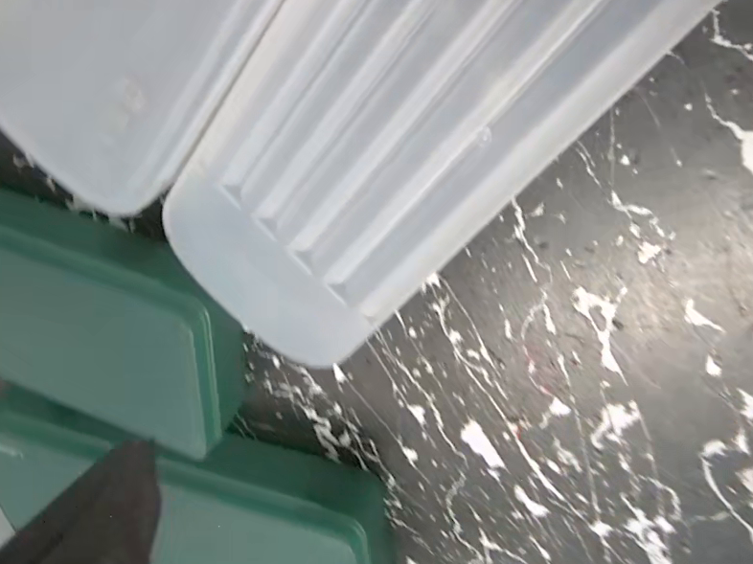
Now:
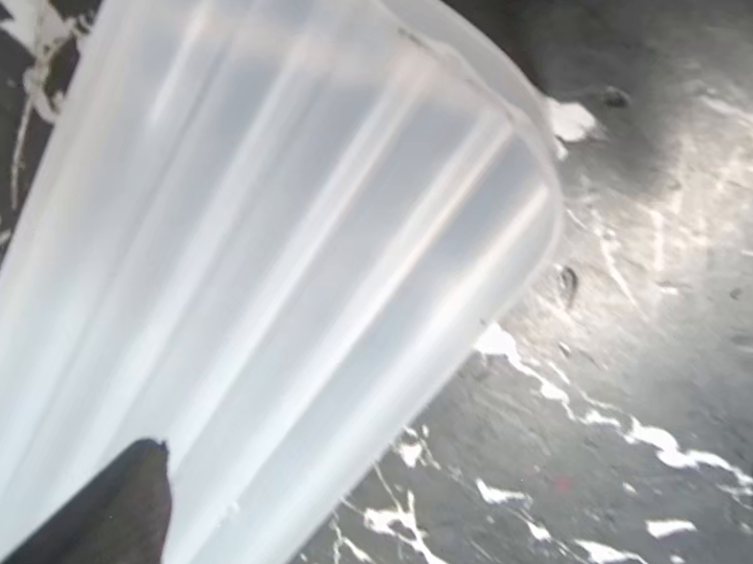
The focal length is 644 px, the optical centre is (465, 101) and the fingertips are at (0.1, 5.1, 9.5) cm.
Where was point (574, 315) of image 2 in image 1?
out of view
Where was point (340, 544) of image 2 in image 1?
[539, 309]
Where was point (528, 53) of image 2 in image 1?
out of view
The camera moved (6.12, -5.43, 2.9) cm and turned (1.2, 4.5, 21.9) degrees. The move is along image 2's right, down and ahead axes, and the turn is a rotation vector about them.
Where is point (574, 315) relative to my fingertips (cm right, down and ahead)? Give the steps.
In image 1: out of view, so can't triangulate
Depth ≈ 13.2 cm
Right of the camera ≈ 2.2 cm
Down from the camera ≈ 4.1 cm
Offset = (right, down, depth) − fingertips = (2.2, 4.1, 13.2) − (0.1, 5.1, 9.5) = (2.1, -1.0, 3.7) cm
Between the fingers? no
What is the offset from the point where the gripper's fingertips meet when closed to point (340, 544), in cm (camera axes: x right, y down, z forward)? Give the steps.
In image 1: (539, 309)
Lens distortion: small
Corrected for the turn = (539, 309) rotated by (-1.2, -4.5, -21.9) degrees = (564, 288)
Shift in y = 288 − 544 = -256 px
Pixels from centre = 288 − 101 = 187 px
Depth = (focal length × move down − pixels from centre × move ahead) ÷ shift = (644 × (-5.43) − 187 × 2.9) ÷ (-256) = (-3496.92 − 542.3) ÷ (-256) = -4039.22 ÷ (-256) = 15.8 cm
Right of the camera ≈ -3.1 cm
Down from the camera ≈ 10.1 cm
Offset = (right, down, depth) − fingertips = (-3.1, 10.1, 15.8) − (0.1, 5.1, 9.5) = (-3.2, 5.0, 6.3) cm
Between the fingers? no
